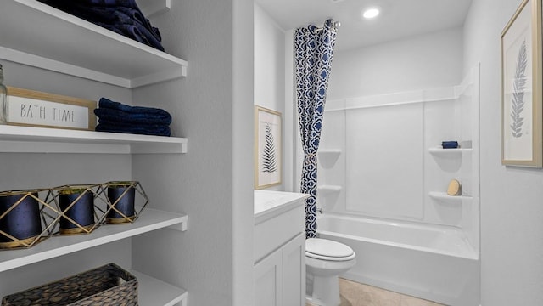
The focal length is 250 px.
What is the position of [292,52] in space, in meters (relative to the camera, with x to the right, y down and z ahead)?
(0.24, -1.17, 2.96)

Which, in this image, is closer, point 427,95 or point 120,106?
point 120,106

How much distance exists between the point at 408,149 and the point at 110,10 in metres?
3.02

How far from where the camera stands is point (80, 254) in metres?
0.97

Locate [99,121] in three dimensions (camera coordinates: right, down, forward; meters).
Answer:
(-0.57, -0.10, 0.85)

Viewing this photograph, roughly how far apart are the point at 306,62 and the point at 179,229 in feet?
7.71

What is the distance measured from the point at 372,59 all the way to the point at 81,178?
317 cm

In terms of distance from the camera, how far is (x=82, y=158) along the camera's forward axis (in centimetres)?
99

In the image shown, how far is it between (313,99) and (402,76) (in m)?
1.13

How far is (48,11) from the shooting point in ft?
1.97

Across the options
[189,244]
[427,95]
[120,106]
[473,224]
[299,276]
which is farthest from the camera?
[427,95]

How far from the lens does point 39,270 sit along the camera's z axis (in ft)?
2.81

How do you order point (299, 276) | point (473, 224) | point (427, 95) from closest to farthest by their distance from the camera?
point (299, 276), point (473, 224), point (427, 95)

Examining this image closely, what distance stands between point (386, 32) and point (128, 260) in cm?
314

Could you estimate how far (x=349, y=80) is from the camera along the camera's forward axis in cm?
325

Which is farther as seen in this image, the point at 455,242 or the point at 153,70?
the point at 455,242

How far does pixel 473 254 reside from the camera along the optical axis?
2074 millimetres

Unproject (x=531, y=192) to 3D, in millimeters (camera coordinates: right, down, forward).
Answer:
(1111, 169, 1082)

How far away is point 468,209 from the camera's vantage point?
2.33 m

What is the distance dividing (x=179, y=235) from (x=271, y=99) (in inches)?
78.9

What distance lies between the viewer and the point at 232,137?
0.91m

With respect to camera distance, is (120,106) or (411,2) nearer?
(120,106)

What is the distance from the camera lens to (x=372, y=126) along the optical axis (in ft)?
10.2
